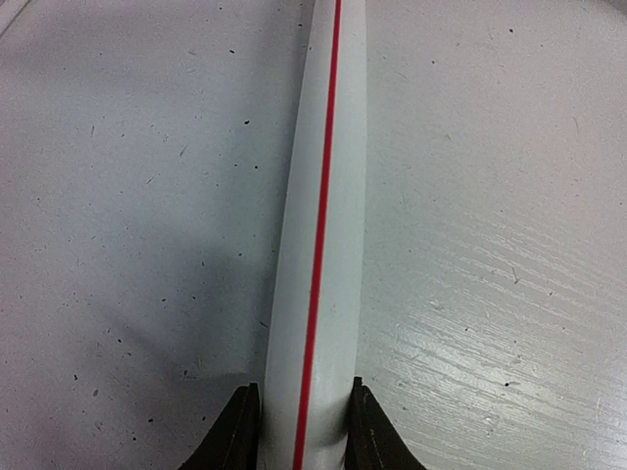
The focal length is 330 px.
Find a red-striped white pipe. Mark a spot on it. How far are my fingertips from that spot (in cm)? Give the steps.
Where the fingertips would meet: pixel (306, 397), depth ≈ 9.4 cm
Red-striped white pipe: pixel (312, 348), depth ≈ 9.3 cm
Forward = object depth - fingertip depth = 9.3 - 9.4 = -0.1 cm
Right of the fingertips ≈ 0.2 cm
Down from the fingertips ≈ -1.7 cm
Distance = √(forward² + right² + down²) = √((-0.1)² + 0.2² + (-1.7)²) = 1.7 cm
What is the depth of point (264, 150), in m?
0.129
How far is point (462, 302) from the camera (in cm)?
10.2
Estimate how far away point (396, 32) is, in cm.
14.8
